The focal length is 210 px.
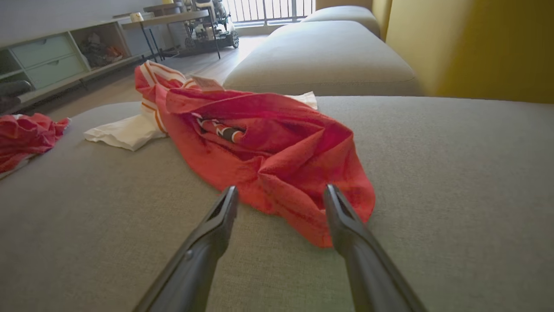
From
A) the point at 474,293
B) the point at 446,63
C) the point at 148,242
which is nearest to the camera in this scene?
the point at 474,293

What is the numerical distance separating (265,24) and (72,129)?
3019 mm

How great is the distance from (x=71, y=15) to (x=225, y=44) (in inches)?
52.73

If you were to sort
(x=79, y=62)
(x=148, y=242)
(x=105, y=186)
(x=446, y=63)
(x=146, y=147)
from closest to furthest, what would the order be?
(x=148, y=242)
(x=105, y=186)
(x=146, y=147)
(x=446, y=63)
(x=79, y=62)

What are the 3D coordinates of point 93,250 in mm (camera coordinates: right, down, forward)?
(-150, 79, 168)

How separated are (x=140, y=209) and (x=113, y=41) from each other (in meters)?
2.39

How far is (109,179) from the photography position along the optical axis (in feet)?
0.78

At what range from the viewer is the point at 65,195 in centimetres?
22.4

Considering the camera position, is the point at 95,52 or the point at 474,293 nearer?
the point at 474,293

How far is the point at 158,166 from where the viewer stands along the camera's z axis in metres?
0.24

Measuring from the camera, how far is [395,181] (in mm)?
190

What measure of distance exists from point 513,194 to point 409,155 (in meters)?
0.08

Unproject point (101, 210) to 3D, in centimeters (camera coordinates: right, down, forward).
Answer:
(-16.9, 5.4, 20.0)

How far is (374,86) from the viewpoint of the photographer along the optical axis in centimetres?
51.9

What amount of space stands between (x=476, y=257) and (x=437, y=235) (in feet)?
0.08

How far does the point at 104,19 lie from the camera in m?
1.86

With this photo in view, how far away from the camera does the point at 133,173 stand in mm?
239

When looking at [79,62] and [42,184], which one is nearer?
[42,184]

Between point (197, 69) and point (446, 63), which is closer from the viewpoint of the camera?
point (446, 63)

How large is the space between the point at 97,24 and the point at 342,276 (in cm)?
240.6

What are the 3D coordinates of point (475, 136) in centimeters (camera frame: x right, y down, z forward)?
(22.2, -2.0, 23.2)

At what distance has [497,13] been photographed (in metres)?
0.34

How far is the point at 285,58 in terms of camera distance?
67.3cm
